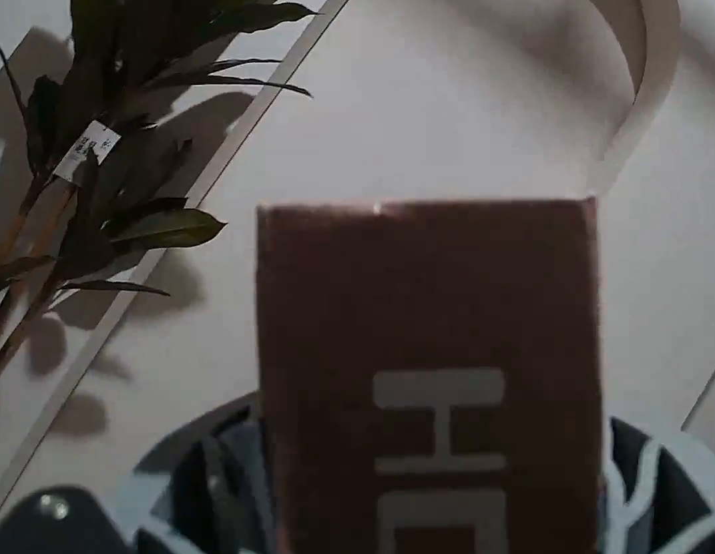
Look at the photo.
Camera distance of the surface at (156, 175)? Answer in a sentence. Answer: The image puts the surface at (156, 175) at a depth of 1.37 m.
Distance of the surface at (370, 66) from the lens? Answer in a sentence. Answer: The camera sees the surface at (370, 66) at a depth of 1.61 m.
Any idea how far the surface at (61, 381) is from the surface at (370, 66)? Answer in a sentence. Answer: From the surface at (61, 381) to the surface at (370, 66) it is 1.03 m.
